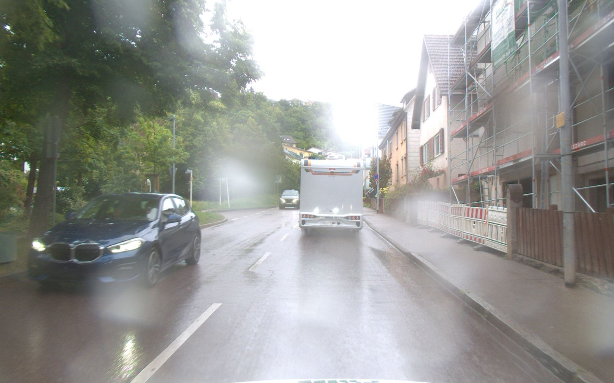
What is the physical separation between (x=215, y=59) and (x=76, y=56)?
3.62 meters

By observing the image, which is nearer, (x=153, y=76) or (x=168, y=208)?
(x=168, y=208)

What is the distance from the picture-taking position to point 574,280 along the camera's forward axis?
7787 mm

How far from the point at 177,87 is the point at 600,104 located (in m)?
11.8

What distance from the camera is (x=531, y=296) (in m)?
7.12

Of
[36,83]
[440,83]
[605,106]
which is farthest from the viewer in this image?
[440,83]

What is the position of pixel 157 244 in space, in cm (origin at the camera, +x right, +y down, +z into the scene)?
(-245, 86, 819)

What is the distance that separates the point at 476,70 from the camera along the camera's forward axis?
19.8 metres

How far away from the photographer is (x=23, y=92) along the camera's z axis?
1411cm

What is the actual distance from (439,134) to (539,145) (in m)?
12.7

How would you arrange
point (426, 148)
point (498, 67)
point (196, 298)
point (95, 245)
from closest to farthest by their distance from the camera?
point (196, 298) < point (95, 245) < point (498, 67) < point (426, 148)

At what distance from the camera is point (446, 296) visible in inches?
302

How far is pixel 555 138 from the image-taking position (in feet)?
51.9

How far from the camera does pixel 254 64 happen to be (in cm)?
1422

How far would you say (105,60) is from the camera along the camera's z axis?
43.0 ft

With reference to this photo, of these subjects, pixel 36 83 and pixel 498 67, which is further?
pixel 498 67

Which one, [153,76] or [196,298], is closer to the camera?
[196,298]

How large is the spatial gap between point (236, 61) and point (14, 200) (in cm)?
1237

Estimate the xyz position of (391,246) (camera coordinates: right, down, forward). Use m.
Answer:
(2.29, 1.60, 14.93)

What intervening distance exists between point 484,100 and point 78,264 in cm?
1781

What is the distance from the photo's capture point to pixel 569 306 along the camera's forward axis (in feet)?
21.2

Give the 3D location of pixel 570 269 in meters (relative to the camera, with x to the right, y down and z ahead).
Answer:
(3.92, 1.17, 7.83)

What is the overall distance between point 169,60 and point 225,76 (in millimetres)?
1495
